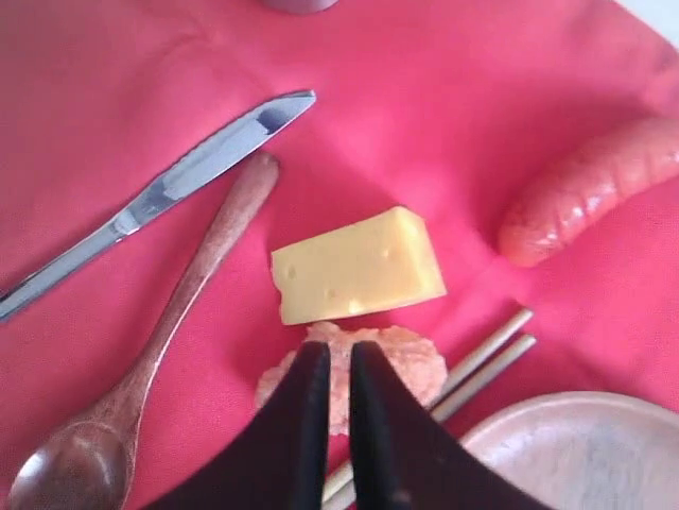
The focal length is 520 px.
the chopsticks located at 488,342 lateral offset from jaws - Right 0.062 m.
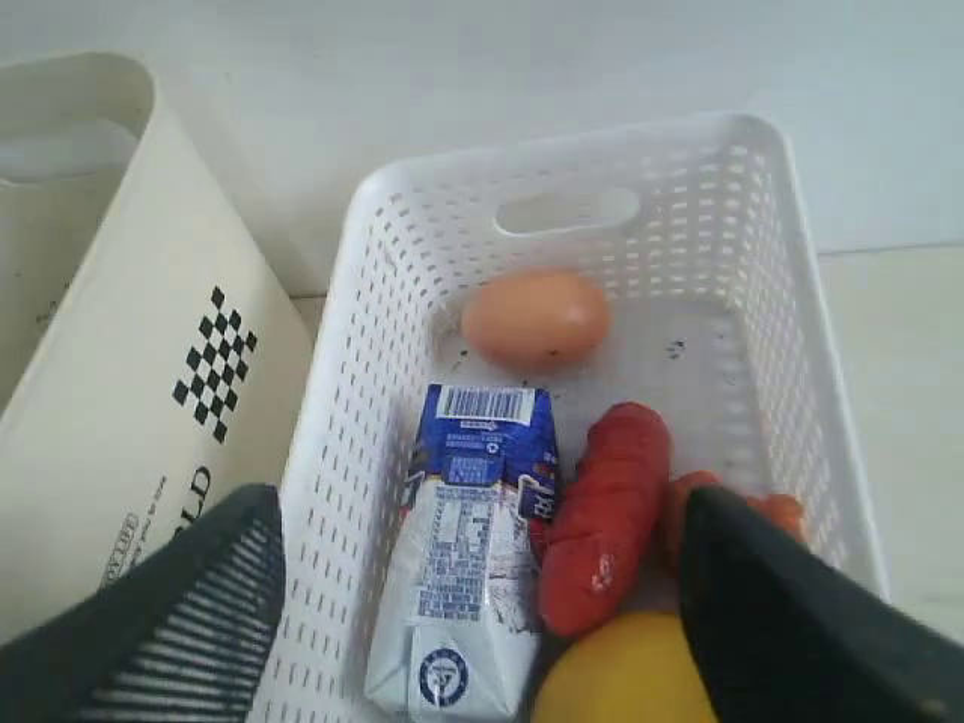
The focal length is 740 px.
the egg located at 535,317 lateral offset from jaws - Right 0.022 m.
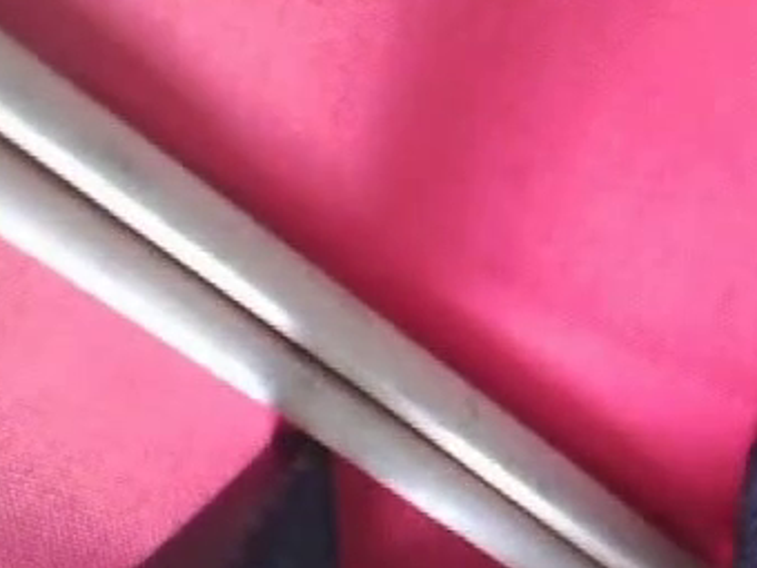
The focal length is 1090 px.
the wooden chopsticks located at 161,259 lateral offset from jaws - Left 0.035 m.
